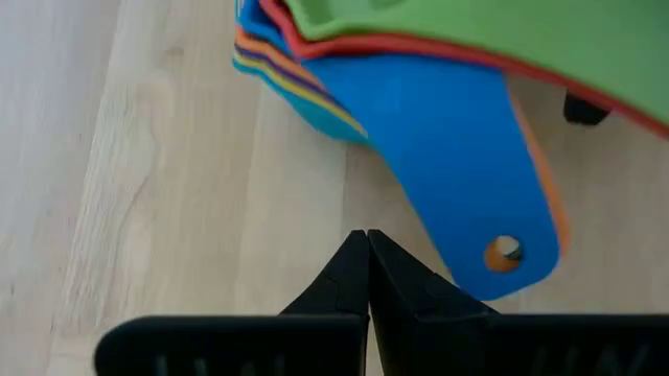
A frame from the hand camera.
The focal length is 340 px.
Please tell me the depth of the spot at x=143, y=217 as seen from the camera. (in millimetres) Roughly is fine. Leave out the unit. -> 174
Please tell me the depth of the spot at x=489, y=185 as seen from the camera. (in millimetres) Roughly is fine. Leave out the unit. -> 91
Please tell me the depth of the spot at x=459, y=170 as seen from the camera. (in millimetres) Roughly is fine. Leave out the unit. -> 92
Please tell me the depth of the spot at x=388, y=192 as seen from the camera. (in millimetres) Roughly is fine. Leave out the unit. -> 155
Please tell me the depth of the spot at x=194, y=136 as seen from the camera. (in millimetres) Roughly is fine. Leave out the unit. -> 177
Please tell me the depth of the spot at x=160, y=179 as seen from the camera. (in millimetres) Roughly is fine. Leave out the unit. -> 176
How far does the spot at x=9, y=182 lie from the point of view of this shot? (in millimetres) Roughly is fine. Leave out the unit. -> 192
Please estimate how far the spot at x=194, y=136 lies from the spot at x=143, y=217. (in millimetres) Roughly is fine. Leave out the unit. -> 50
